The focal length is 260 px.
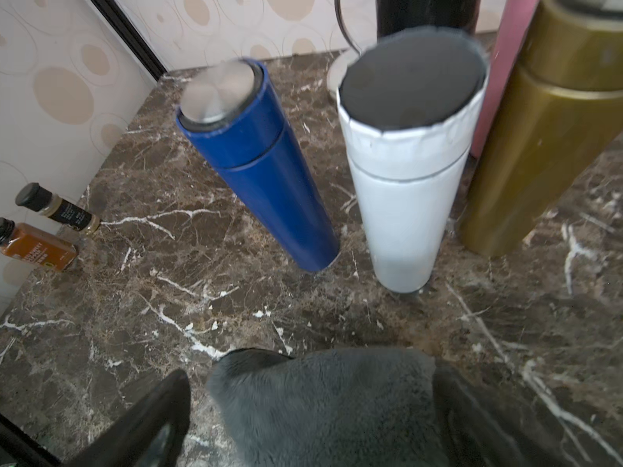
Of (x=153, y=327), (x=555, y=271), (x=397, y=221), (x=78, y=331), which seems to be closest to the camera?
(x=397, y=221)

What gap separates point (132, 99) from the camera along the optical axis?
0.686 meters

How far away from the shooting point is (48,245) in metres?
0.436

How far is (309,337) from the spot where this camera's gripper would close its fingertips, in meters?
0.212

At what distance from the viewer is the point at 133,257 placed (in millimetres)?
432

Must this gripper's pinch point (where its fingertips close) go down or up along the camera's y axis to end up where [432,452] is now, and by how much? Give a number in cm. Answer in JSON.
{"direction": "down", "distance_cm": 8.5}

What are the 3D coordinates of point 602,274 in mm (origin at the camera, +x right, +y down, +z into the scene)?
(276, 36, 247)

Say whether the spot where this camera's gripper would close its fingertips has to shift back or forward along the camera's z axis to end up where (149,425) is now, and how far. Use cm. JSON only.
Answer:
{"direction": "back", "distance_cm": 2.0}

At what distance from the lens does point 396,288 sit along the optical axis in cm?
28.1

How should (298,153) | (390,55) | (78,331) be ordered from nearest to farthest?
(390,55)
(298,153)
(78,331)

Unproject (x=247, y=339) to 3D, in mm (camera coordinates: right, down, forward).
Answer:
(-77, 121, 318)

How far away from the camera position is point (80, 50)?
0.574 metres

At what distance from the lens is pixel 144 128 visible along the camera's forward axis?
23.50 inches

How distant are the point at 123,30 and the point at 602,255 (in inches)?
37.48

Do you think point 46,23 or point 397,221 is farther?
point 46,23

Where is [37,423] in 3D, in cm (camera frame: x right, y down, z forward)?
(-37.1, 24.1, 35.3)

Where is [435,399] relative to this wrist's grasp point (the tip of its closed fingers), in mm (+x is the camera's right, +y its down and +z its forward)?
(41, 2, -7)

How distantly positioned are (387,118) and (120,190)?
589 mm

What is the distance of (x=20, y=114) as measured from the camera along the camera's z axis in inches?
19.64

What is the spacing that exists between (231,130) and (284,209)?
0.081 metres

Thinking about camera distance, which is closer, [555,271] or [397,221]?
[397,221]

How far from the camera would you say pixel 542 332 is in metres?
0.241

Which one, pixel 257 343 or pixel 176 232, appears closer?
pixel 257 343

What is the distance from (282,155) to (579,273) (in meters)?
0.302

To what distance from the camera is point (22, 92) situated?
49.8 centimetres

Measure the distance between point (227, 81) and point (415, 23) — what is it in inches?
4.61

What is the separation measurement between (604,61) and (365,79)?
0.102 meters
